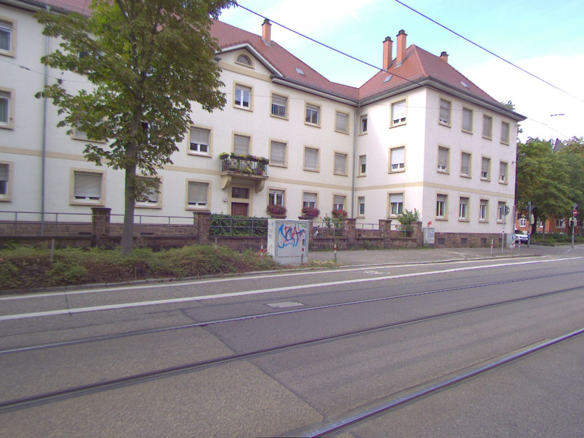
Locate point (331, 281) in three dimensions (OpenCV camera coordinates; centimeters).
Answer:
(97, 149, 885)

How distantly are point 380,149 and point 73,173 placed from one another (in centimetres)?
1872

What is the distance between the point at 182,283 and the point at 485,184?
25761mm

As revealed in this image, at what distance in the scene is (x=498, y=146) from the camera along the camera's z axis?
2804 centimetres

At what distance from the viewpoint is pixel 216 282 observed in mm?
8403

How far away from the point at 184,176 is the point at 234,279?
12.7 meters

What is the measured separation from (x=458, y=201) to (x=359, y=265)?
1624cm

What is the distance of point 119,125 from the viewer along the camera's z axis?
9.78 metres

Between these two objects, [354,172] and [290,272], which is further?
[354,172]

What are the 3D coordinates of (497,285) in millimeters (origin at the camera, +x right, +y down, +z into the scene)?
(5260, 1643, 9128)

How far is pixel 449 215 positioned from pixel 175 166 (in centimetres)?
1800

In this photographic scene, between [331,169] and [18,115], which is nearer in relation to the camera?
[18,115]

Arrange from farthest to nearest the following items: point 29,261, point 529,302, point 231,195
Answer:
point 231,195 → point 29,261 → point 529,302

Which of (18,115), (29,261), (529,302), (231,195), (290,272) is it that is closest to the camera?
(529,302)

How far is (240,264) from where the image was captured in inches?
422

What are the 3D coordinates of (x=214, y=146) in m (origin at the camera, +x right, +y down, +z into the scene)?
(-4.53, -4.06, 21.03)

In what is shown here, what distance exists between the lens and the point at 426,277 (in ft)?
33.7

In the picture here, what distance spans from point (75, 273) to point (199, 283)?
8.60ft

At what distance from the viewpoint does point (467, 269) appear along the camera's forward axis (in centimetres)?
1212

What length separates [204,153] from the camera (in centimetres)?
2067

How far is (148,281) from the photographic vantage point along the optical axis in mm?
8380

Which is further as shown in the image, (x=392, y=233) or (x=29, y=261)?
(x=392, y=233)

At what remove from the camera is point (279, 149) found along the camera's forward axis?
78.1 feet
